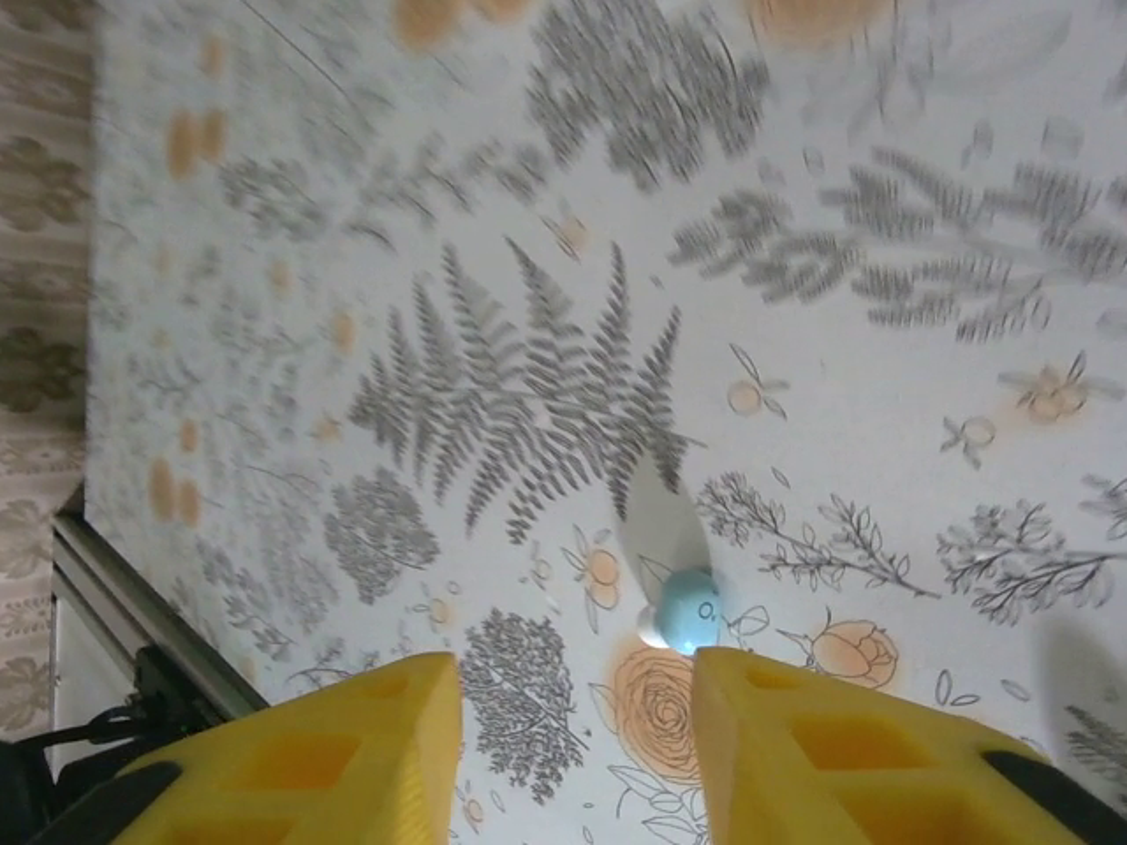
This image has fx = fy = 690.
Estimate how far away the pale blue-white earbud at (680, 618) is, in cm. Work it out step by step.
Real size ≈ 2.0 cm
Edges: (680, 571), (680, 652)
Size in pixels = 652 - 571 = 81 px
Distance from the camera = focal length · real size / size in pixels = 690 · 2.0 / 81 = 17.0 cm
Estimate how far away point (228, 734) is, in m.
0.069
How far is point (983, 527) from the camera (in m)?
0.141
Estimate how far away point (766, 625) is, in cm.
17.2
